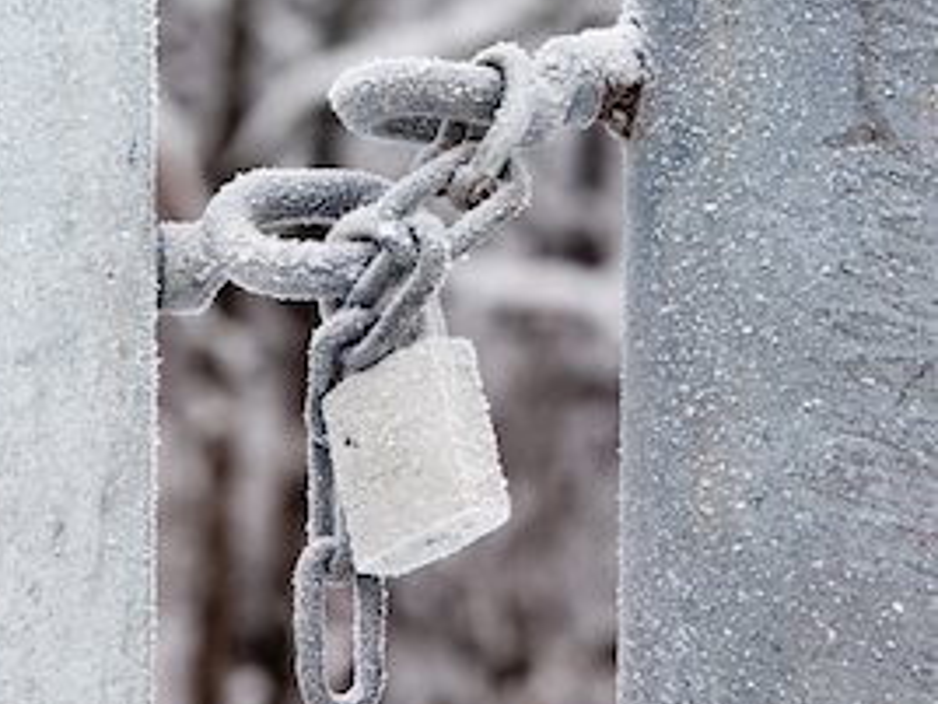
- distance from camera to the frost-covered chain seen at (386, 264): 24.7 inches
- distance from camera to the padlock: 24.5 inches
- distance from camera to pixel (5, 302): 23.9 inches
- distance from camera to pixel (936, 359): 25.1 inches
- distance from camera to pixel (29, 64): 23.9 inches
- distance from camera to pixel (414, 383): 24.7 inches
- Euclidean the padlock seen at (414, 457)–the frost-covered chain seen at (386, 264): 1.4 inches
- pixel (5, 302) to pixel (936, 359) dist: 6.7 inches
